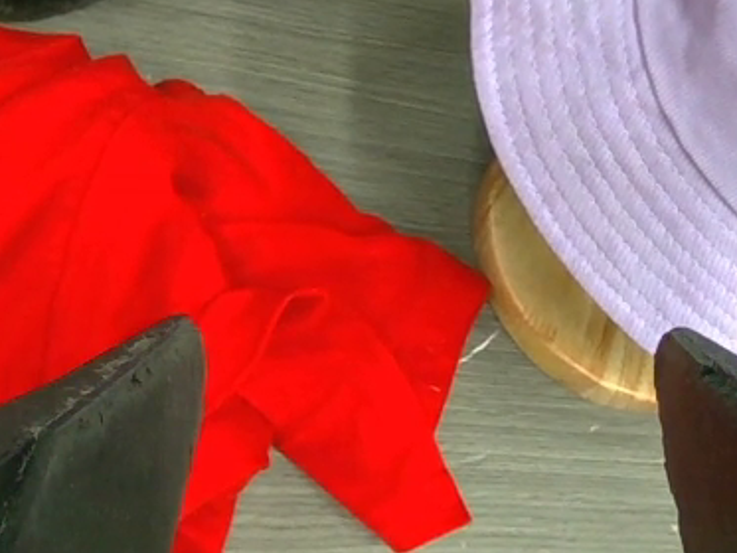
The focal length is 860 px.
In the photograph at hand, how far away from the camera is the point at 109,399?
110 mm

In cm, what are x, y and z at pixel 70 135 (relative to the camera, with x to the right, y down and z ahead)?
(-9.5, -4.6, 28.1)

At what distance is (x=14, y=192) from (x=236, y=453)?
108mm

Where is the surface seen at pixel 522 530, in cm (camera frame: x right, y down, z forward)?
(6.2, 10.1, 34.1)

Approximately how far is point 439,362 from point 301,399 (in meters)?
0.069

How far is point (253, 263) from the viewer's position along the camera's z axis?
31.9 centimetres

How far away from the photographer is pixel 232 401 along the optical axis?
293mm

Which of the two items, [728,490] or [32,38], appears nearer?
[728,490]

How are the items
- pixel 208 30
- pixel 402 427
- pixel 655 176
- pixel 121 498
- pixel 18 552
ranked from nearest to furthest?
pixel 18 552
pixel 121 498
pixel 655 176
pixel 402 427
pixel 208 30

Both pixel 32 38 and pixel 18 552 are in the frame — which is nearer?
pixel 18 552

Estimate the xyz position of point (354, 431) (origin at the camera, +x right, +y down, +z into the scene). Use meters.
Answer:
(-0.004, 0.056, 0.315)

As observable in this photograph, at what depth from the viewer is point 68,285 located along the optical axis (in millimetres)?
279

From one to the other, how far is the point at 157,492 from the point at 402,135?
284 millimetres

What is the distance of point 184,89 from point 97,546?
0.835 feet

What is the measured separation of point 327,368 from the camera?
30.7 centimetres

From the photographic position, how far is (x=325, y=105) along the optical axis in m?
0.385

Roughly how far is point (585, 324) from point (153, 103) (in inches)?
7.56

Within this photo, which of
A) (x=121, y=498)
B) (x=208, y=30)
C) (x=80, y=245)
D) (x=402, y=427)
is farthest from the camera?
(x=208, y=30)

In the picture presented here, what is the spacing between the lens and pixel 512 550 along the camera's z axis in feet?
1.108

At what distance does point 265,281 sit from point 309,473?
0.073 meters

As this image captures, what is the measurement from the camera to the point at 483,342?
1.196ft

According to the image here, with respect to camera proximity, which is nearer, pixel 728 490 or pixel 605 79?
pixel 728 490

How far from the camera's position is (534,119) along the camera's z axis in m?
0.245
